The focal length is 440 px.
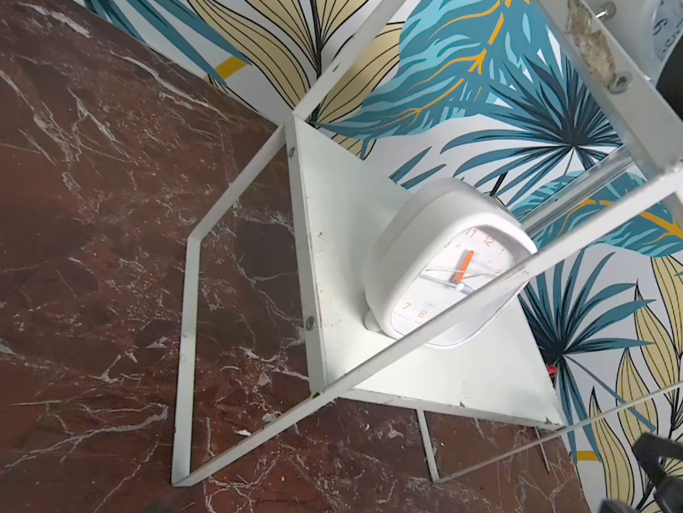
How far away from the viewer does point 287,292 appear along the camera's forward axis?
0.475 m

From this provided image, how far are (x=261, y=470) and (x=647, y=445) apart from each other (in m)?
0.275

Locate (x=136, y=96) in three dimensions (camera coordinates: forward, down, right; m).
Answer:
(0.479, -0.153, -0.207)

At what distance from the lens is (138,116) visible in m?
0.466

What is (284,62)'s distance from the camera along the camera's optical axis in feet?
2.007

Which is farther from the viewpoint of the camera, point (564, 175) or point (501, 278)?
point (564, 175)

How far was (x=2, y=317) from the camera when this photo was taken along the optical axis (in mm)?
295

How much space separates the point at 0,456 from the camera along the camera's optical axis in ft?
0.847

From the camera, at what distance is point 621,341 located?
0.755m

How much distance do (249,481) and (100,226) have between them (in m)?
0.223

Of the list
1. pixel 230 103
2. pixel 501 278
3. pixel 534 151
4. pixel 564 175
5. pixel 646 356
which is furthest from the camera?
pixel 564 175

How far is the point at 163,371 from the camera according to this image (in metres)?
0.343

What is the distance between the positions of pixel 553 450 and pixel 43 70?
2.680 feet

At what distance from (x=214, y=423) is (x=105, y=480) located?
8.0 centimetres

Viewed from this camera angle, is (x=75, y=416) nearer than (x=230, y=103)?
Yes

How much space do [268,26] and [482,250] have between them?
0.456 m

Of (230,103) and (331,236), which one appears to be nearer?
(331,236)

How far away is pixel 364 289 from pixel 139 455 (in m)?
0.188

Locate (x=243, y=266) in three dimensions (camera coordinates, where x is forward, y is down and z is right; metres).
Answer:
(0.454, 0.010, -0.096)

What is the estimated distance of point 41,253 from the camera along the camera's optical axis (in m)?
0.332

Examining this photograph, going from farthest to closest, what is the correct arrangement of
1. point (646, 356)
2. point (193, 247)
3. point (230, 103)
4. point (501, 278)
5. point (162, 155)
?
1. point (646, 356)
2. point (230, 103)
3. point (162, 155)
4. point (193, 247)
5. point (501, 278)

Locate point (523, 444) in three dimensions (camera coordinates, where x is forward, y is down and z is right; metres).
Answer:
(0.638, 0.271, 0.282)

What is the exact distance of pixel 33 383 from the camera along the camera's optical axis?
11.29 inches
